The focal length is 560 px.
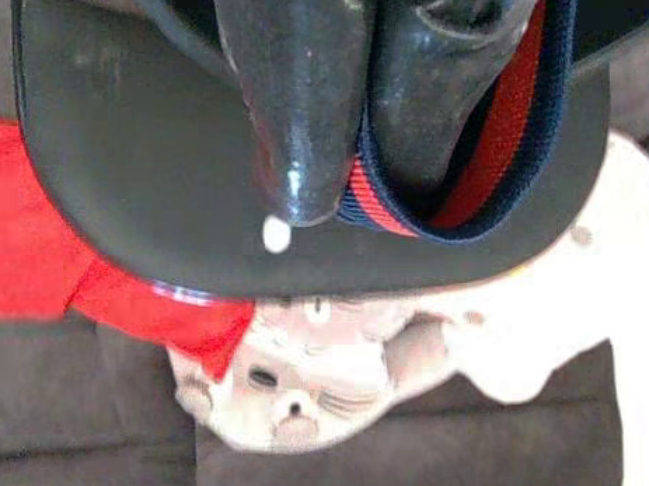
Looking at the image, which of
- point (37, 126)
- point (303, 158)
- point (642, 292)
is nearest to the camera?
point (303, 158)

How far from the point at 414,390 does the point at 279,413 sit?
198 mm

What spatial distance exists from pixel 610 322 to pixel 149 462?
0.723 m

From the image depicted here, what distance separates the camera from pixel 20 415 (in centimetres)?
81.0

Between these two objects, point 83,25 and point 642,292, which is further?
point 642,292

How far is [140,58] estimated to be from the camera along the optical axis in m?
0.328

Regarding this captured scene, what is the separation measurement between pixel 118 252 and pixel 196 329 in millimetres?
440

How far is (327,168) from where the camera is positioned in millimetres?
72

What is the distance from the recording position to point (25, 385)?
2.647 ft

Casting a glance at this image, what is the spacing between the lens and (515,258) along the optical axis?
39.9 centimetres

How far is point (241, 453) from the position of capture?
869 mm

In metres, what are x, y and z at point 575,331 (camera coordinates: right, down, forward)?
(0.359, 0.126, 0.793)

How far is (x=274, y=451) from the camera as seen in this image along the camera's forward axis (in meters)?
0.865

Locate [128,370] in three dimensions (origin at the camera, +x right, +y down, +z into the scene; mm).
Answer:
(-294, 191, 844)

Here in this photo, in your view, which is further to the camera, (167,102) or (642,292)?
(642,292)

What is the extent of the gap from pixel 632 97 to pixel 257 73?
0.790 meters

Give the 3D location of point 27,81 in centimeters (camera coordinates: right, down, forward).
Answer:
(-16.5, -9.0, 31.1)

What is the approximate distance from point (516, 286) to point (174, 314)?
45.5 centimetres

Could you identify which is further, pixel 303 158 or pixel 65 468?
pixel 65 468

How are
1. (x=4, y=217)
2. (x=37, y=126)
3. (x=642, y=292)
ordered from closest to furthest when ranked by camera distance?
(x=37, y=126) → (x=4, y=217) → (x=642, y=292)

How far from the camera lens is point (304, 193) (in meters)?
0.077

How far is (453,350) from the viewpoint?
2.584 ft
